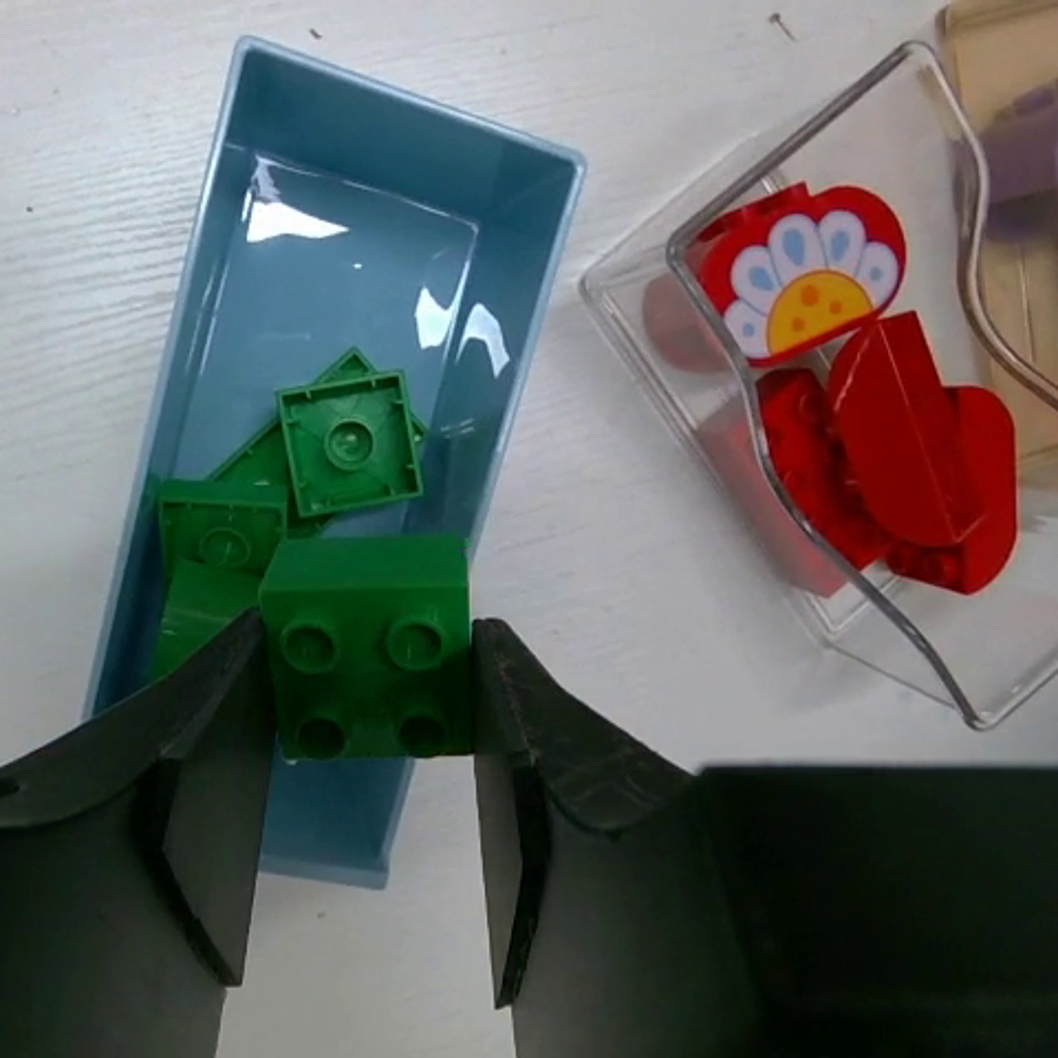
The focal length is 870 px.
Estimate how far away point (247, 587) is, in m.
0.22
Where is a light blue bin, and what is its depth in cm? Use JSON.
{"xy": [386, 221], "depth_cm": 24.0}
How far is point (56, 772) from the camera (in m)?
0.08
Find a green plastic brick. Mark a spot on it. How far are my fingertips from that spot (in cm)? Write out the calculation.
Where the fingertips would meet: pixel (375, 635), depth ≈ 14.9 cm
Green plastic brick: pixel (366, 618), depth ≈ 12.9 cm
Ahead = object depth − fingertip depth = 12.9 − 14.9 = -2.0 cm
Right of the fingertips ≈ -0.1 cm
Down from the fingertips ≈ -0.5 cm
Distance = √(ahead² + right² + down²) = √((-2.0)² + (-0.1)² + (-0.5)²) = 2.1 cm
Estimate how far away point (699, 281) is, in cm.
22.9
